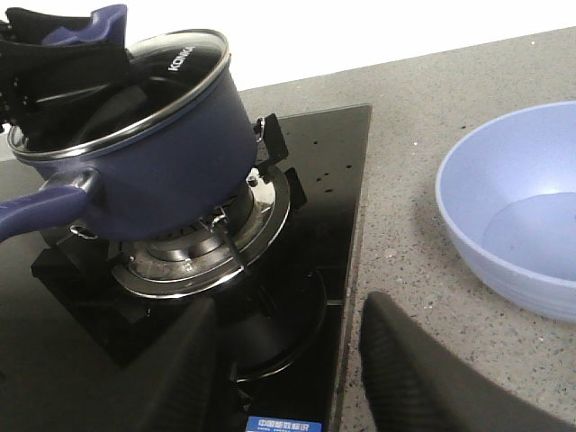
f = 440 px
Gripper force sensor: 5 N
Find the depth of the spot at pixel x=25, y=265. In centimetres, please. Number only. 46.3
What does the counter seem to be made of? Speckled stone
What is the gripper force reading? The gripper force sensor reads 5 N.
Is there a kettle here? No, there is no kettle in view.
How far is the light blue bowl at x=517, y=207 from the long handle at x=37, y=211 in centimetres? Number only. 30.8
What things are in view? There is a blue pot with a glass lid, a black gas stove, a light blue bowl, a speckled counter and dark gripper fingers.
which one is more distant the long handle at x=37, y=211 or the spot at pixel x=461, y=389 long handle at x=37, y=211
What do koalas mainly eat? Koalas mainly eat eucalyptus leaves.
